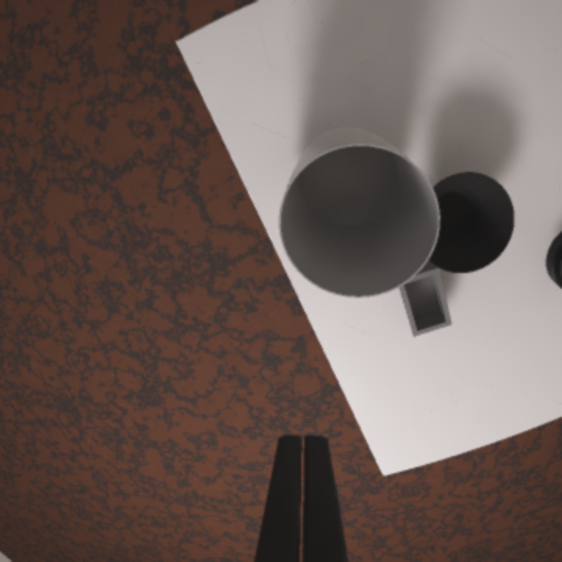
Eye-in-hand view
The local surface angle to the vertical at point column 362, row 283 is 0 deg.
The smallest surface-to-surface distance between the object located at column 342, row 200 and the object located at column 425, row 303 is 6.7cm.
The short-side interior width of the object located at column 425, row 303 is 3.9cm.
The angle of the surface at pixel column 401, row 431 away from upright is 90 deg.
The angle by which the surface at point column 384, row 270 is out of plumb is 0 deg.
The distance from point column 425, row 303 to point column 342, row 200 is 17.4cm.
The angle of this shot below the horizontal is 63 deg.
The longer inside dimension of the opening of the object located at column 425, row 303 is 7.0cm.
